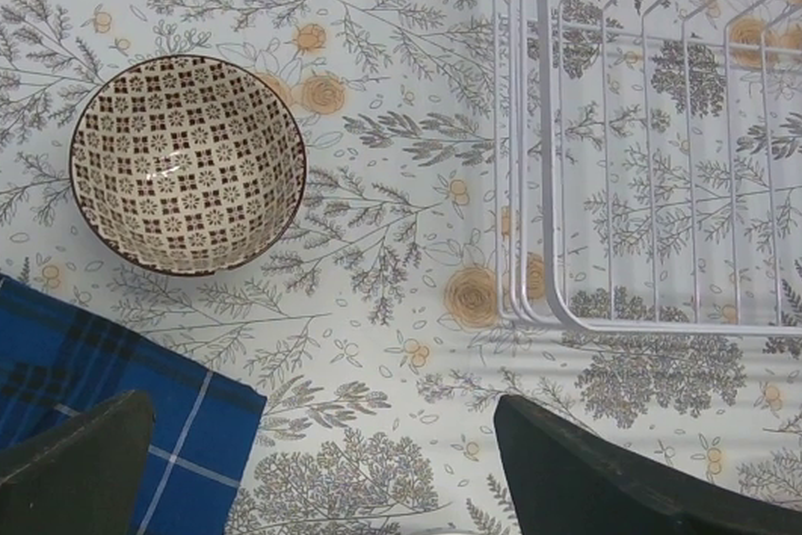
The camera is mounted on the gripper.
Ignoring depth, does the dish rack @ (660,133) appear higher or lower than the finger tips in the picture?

higher

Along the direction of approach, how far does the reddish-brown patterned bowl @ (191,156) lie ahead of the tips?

around 22.0 centimeters

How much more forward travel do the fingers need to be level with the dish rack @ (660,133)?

around 28.4 centimeters

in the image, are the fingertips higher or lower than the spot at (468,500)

higher

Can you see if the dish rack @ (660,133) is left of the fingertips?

no

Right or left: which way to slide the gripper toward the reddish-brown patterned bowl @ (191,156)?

left

